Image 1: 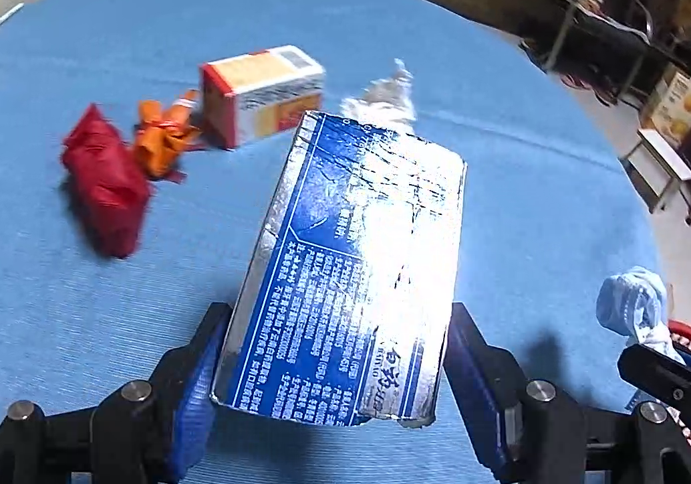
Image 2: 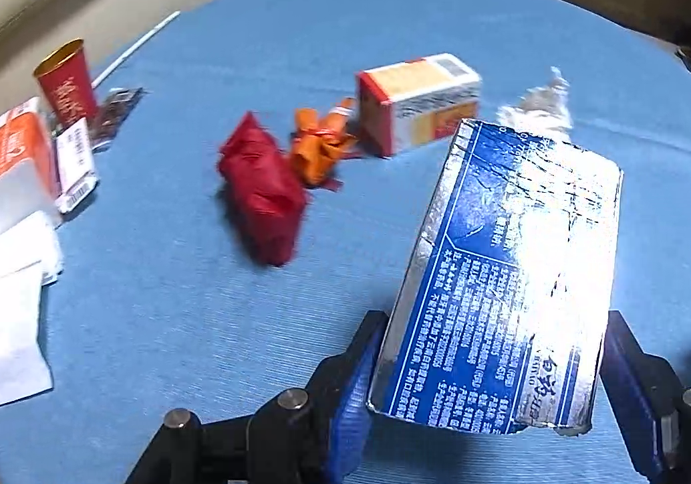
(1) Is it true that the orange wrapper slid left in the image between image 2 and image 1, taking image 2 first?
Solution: yes
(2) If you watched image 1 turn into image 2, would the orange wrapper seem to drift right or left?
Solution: right
